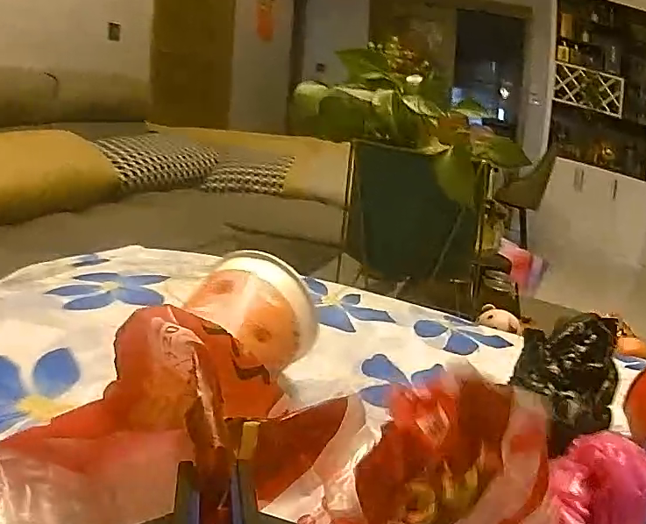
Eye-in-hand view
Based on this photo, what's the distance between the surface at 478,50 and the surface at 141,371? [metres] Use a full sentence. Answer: The vector from the surface at 478,50 to the surface at 141,371 has a length of 4.993 metres.
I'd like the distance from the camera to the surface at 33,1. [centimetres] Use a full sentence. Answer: Measured from the camera, the surface at 33,1 is 180.6 centimetres away.
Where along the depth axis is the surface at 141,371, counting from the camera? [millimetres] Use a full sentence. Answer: Relative to the camera, the surface at 141,371 sits at a depth of 143 millimetres.
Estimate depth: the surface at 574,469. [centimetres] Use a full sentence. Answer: The distance from the camera to the surface at 574,469 is 20.2 centimetres.
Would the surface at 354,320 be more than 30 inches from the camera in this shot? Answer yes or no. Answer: no
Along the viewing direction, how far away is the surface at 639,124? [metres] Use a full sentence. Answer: The depth of the surface at 639,124 is 4.045 metres.
